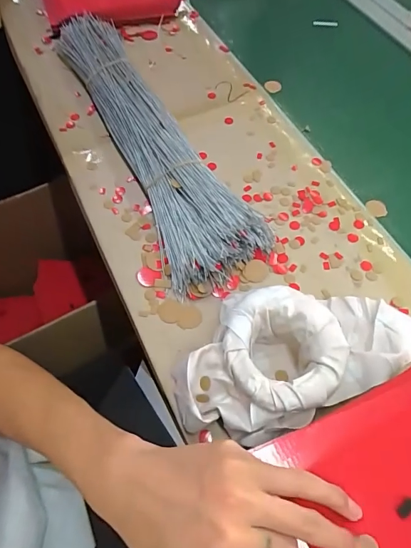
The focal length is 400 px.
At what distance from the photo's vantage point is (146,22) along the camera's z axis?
74.3 cm

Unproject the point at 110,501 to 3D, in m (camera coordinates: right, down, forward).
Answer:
(-0.060, 0.144, 0.253)

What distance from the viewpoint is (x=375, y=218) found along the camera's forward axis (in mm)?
525

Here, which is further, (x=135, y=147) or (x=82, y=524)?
(x=135, y=147)

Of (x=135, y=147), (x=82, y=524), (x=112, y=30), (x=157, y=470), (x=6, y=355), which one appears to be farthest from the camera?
(x=112, y=30)

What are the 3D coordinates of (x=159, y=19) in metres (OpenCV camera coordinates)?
(-0.084, -0.470, 0.738)

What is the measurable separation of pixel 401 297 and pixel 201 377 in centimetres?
25.2

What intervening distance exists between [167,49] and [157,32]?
0.151 ft

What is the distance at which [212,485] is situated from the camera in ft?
0.757

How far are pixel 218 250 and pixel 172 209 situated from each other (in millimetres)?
88

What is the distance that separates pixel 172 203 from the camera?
19.62 inches

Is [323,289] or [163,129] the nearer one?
[323,289]

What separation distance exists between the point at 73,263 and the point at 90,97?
19.76 inches

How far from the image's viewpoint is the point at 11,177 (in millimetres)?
1105

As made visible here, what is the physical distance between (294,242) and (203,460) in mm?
319

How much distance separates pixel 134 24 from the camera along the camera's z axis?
29.56 inches

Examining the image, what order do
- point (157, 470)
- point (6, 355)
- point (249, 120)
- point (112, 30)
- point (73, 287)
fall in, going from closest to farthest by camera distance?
point (157, 470) < point (6, 355) < point (249, 120) < point (112, 30) < point (73, 287)

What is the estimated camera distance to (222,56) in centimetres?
71.3

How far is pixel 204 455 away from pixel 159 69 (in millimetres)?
644

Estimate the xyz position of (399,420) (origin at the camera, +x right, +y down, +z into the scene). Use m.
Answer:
(0.129, 0.097, 0.261)

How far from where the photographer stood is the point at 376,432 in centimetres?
27.0

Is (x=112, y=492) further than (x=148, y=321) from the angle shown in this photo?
No

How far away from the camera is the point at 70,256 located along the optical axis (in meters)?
1.031
